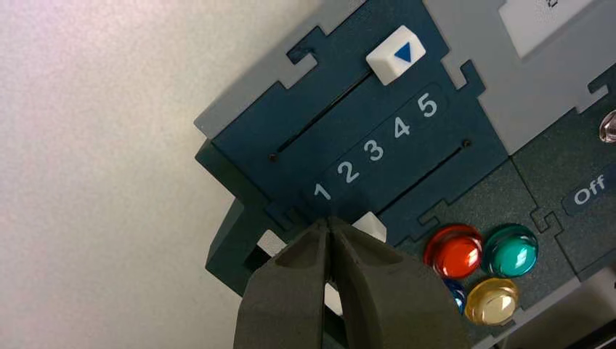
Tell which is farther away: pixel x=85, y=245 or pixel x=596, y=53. Pixel x=85, y=245.
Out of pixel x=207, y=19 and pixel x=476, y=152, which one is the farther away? Pixel x=207, y=19.
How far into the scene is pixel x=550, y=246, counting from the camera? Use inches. Approx. 7.0 inches.
